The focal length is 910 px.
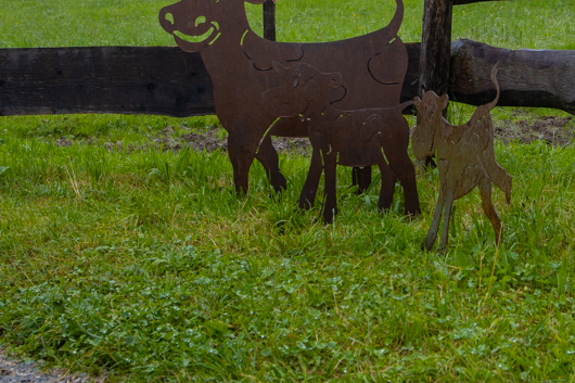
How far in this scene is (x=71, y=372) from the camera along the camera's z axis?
3.52m

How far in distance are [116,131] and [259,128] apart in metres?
3.26

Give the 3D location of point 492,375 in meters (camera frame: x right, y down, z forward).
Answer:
(0.67, 0.60, 3.01)

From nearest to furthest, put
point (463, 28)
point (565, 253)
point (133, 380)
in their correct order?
1. point (133, 380)
2. point (565, 253)
3. point (463, 28)

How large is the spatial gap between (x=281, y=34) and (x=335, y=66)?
775 centimetres

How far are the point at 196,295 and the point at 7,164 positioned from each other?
299cm

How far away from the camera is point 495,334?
3330mm

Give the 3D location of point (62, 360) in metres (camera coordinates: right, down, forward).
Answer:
(-0.84, 0.63, 3.57)

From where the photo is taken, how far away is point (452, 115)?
22.3 ft

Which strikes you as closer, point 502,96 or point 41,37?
point 502,96

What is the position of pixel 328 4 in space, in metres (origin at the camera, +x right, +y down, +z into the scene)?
(0.74, -3.38, 16.27)

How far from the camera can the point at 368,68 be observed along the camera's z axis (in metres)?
4.83

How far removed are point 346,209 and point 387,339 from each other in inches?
63.1

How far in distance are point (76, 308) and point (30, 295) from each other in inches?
13.4

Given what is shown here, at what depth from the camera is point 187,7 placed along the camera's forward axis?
510cm

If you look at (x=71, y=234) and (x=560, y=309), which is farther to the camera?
(x=71, y=234)

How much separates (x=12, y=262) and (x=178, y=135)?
3449 millimetres

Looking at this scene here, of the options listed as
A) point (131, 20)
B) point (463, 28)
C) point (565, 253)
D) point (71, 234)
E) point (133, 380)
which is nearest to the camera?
point (133, 380)

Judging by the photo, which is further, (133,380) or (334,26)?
(334,26)

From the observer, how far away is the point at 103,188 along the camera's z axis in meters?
5.63

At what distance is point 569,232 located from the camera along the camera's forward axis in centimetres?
428

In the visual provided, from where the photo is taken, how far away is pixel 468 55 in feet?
18.1

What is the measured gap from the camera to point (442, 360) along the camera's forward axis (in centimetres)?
314
